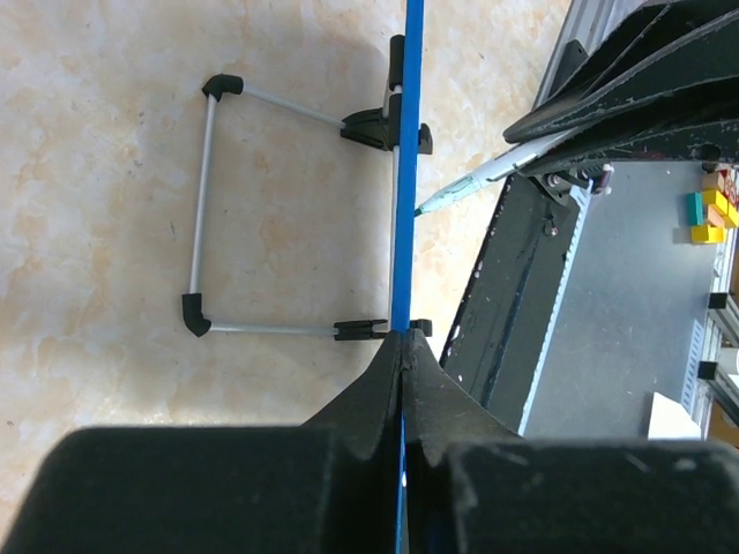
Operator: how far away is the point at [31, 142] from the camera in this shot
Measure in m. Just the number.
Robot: 0.256
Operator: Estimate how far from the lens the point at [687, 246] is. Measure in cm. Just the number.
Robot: 74.0
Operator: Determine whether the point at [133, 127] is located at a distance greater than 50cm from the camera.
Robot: no
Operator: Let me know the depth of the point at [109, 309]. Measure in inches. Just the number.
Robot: 10.7
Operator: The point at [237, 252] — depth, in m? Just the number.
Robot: 0.315
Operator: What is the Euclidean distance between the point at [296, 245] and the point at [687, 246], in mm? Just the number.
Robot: 676
